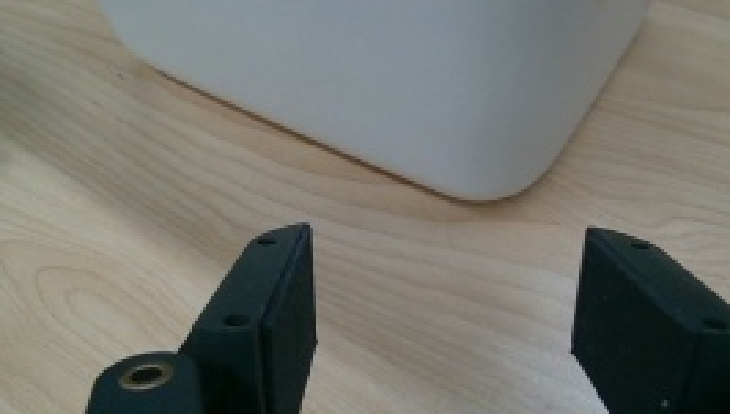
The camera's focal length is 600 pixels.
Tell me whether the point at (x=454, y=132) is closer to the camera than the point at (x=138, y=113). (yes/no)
yes
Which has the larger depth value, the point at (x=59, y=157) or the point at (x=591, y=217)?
the point at (x=59, y=157)
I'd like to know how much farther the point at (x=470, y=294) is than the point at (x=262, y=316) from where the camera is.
0.153 m
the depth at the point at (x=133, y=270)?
0.263 m
